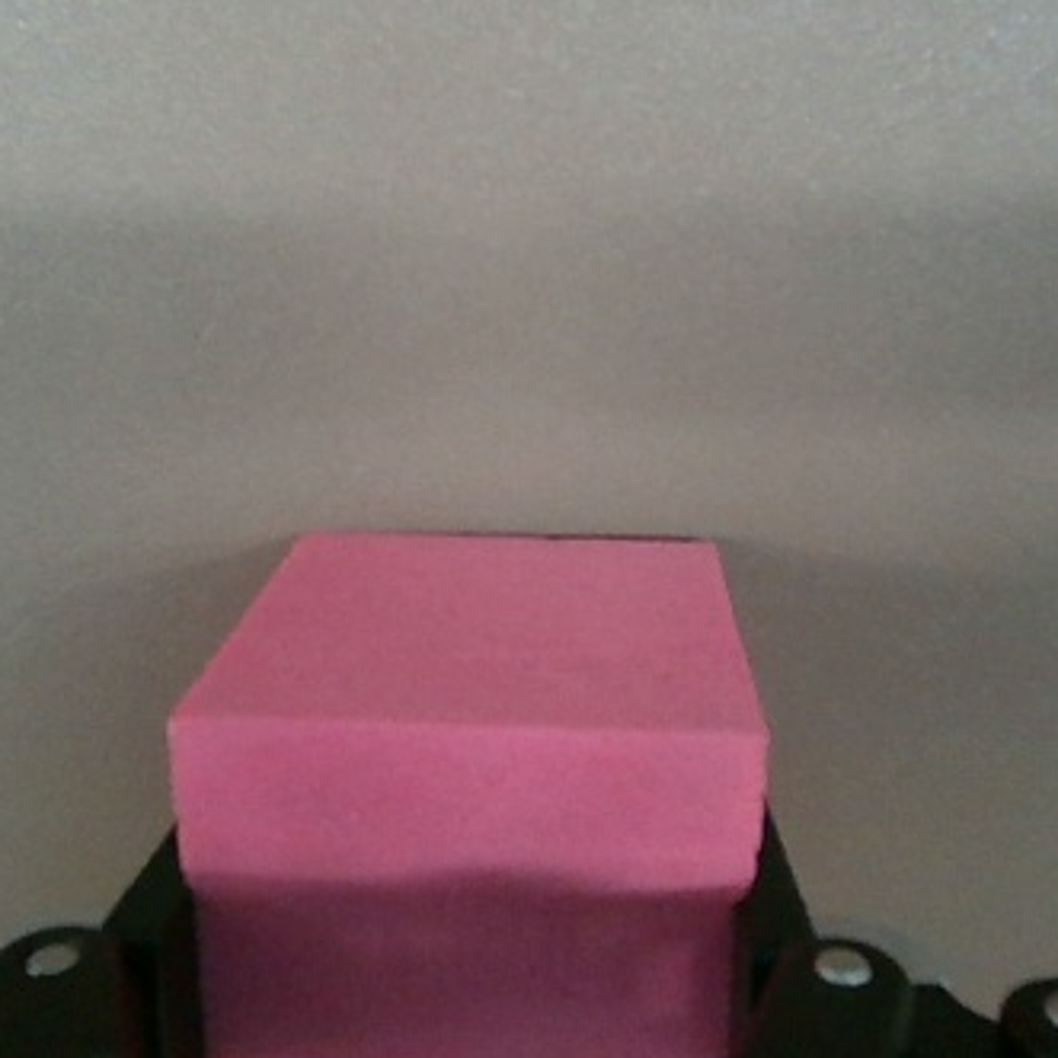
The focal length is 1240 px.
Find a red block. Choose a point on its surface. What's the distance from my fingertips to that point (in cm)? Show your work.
Where the fingertips would meet: at (482, 884), depth ≈ 16.4 cm
Red block: at (468, 755), depth ≈ 11.8 cm
Forward = object depth − fingertip depth = 11.8 − 16.4 = -4.6 cm
Right of the fingertips ≈ 0.2 cm
Down from the fingertips ≈ -3.0 cm
Total distance = √(forward² + right² + down²) = √((-4.6)² + 0.2² + (-3.0)²) = 5.5 cm
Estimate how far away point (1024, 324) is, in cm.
17.4
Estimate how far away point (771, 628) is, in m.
0.182
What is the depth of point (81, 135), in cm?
16.1
